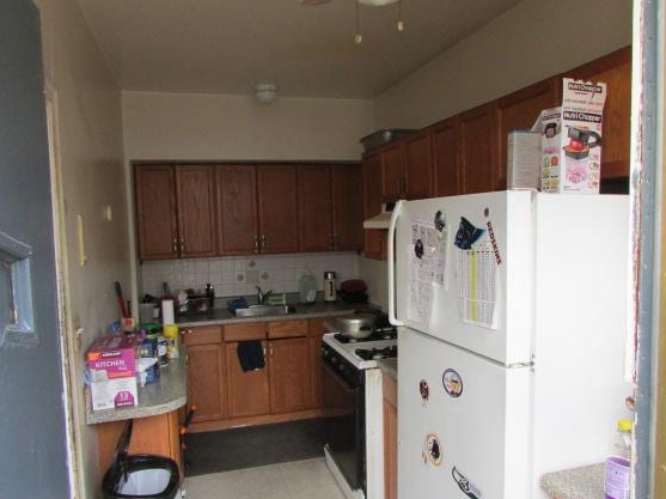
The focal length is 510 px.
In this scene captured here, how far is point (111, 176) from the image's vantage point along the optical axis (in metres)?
3.25

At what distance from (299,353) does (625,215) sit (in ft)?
9.78

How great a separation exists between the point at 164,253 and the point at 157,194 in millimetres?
466

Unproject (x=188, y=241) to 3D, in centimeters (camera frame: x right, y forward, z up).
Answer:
(-116, 418, 7)

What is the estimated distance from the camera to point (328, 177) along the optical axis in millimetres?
4446

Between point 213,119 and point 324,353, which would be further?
point 213,119

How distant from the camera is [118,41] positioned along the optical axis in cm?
293

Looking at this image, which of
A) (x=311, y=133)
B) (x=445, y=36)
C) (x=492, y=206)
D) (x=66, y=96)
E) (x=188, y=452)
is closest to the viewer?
(x=492, y=206)

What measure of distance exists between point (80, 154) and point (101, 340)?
849 mm

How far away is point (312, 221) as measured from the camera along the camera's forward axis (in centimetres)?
442

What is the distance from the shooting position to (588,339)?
1.43 metres

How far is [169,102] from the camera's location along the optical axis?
157 inches

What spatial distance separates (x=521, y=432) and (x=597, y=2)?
1674 mm

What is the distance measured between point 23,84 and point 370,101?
3.81 metres

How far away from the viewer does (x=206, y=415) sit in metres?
3.92

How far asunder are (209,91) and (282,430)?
104 inches

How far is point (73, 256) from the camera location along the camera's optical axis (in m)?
2.06

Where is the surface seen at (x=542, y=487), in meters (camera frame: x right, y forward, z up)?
(0.58, 1.40, -0.66)

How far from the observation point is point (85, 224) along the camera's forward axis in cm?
233

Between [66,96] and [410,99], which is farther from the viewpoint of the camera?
[410,99]

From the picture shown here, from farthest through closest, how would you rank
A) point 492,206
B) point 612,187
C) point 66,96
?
point 66,96 > point 612,187 > point 492,206

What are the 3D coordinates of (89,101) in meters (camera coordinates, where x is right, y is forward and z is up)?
(-1.21, 2.60, 0.73)

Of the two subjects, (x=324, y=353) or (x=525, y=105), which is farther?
(x=324, y=353)
